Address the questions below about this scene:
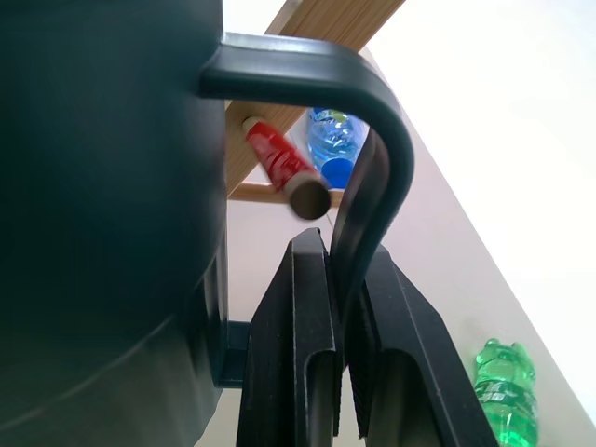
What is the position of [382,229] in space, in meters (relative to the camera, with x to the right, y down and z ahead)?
(0.015, 0.001, 0.062)

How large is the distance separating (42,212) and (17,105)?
14mm

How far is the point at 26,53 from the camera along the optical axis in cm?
4.3

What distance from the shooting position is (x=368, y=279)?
0.069 meters

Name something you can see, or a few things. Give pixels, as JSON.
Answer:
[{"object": "red-banded peg", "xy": [278, 162]}]

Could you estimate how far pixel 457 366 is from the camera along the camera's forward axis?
5.8cm

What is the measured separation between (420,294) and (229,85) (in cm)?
5.0

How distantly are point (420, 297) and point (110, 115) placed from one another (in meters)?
0.060

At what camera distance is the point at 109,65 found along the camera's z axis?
49 millimetres

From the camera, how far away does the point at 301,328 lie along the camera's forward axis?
6.1 cm

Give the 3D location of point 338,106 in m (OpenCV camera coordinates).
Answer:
(0.007, -0.018, 0.057)

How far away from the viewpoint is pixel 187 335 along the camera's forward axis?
7.2 centimetres

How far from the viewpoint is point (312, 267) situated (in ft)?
0.239

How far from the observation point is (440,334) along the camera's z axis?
0.205ft
